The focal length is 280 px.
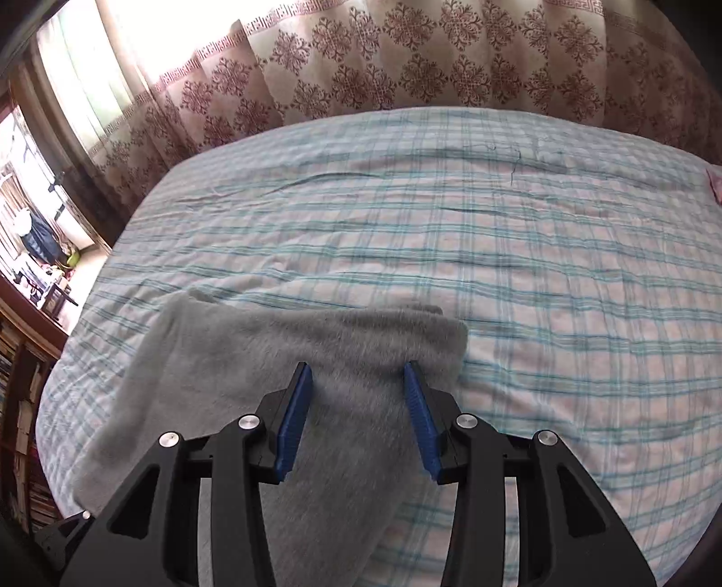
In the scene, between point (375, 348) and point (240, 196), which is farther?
point (240, 196)

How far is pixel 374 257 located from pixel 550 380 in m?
0.180

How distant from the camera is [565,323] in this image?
16.7cm

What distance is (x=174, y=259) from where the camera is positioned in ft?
1.151

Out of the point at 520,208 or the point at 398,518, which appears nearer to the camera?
the point at 398,518

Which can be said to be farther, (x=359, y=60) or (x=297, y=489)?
(x=359, y=60)

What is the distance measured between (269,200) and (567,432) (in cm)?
41.6

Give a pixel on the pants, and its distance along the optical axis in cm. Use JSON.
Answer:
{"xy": [253, 362], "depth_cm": 14.9}

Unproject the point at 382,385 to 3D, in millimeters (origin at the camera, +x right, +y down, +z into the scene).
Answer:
(12, 42, 129)

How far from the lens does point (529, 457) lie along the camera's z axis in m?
0.060

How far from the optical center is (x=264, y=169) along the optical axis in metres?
0.402

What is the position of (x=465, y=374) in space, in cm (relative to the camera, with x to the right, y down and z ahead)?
(6.9, 4.8, 16.6)

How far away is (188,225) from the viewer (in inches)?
15.56

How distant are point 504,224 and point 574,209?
3.71 inches

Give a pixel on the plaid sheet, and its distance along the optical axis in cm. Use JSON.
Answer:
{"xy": [564, 271], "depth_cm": 18.9}

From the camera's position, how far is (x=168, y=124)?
65.8 cm

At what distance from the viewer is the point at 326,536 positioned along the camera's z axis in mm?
94

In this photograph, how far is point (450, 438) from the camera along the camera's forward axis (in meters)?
0.072

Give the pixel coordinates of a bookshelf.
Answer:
[23, 406]

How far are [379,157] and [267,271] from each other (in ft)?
0.683

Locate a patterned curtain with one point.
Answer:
(407, 59)
